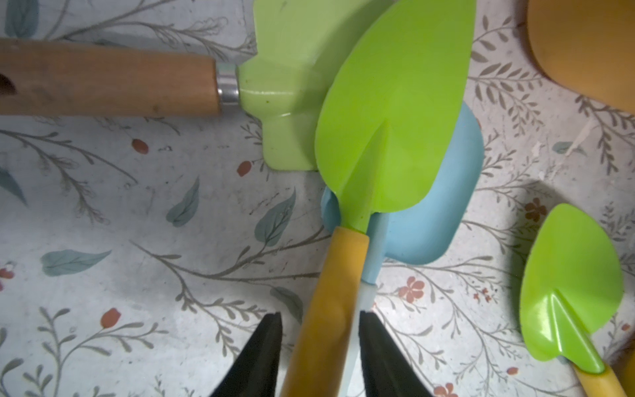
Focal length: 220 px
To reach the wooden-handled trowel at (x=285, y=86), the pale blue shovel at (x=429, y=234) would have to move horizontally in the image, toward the left.
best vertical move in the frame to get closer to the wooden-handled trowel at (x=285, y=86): up
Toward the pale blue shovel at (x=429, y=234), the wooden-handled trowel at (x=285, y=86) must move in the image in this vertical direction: down.
